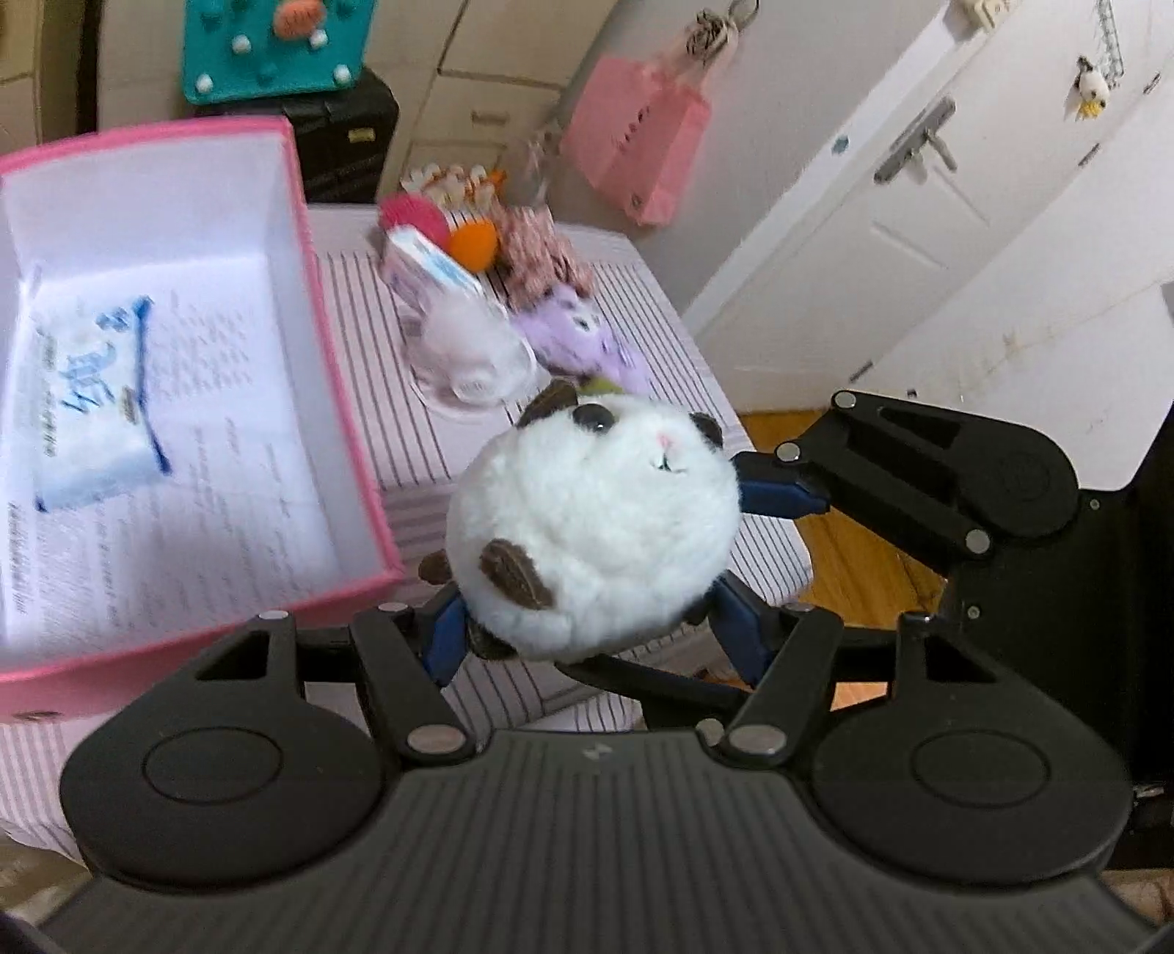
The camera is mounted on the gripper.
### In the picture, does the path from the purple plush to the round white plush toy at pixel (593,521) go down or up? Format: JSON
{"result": "down"}

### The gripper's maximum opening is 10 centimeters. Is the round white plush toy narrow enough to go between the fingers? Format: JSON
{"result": true}

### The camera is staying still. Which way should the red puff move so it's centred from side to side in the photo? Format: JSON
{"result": "right"}

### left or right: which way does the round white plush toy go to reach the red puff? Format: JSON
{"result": "left"}

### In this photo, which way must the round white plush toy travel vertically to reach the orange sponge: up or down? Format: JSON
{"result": "up"}

